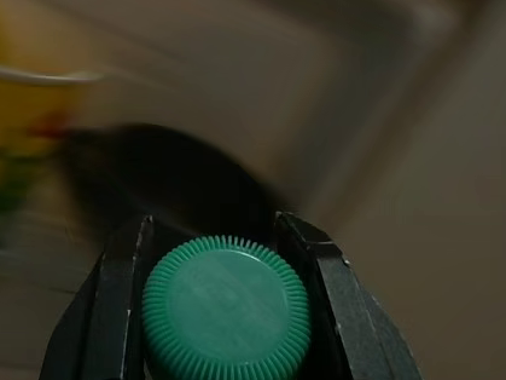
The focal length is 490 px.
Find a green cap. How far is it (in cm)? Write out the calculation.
Location: (227, 326)
Edges: (145, 339), (310, 323)
Size in the image = √((310 − 145)² + (339 − 323)²) = 166 px
Physical size ≈ 2.7 cm
Distance from the camera = focal length × physical size / size in the image = 490 × 2.7 / 166 = 8.0 cm
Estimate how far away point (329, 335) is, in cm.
7.4
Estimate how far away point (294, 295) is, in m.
0.080
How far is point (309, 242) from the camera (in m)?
0.090
